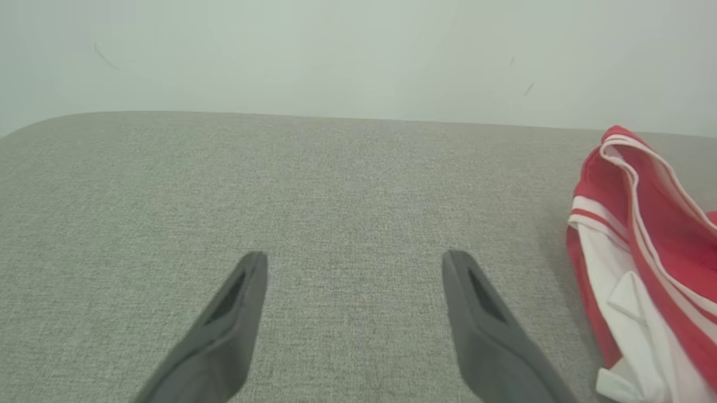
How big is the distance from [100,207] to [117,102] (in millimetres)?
406

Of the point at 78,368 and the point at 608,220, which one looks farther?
the point at 608,220

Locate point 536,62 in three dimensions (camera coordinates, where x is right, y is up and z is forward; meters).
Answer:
(0.250, 0.194, 0.636)

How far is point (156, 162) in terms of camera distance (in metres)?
0.355

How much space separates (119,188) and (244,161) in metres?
0.095

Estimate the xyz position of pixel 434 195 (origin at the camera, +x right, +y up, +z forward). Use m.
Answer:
(0.054, 0.004, 0.315)

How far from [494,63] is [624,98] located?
0.210m

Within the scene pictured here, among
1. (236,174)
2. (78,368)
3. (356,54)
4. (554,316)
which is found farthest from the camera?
(356,54)

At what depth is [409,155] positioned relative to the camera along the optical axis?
379mm

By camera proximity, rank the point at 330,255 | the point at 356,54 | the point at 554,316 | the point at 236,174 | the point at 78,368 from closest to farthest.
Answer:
the point at 78,368, the point at 554,316, the point at 330,255, the point at 236,174, the point at 356,54

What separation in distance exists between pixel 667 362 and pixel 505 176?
0.195m

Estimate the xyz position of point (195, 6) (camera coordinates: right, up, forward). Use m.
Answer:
(-0.212, 0.252, 0.586)

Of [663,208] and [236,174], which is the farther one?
[236,174]

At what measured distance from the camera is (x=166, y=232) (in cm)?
26.8

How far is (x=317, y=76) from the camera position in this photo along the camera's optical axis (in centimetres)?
63.5

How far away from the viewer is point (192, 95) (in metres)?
0.636

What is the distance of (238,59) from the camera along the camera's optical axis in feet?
2.029

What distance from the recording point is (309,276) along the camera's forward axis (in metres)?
0.239

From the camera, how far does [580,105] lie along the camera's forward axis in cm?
66.5

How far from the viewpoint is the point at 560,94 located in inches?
25.88

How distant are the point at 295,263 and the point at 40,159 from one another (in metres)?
0.274

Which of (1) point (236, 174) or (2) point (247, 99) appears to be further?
(2) point (247, 99)

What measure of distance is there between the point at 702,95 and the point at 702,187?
41.6 cm
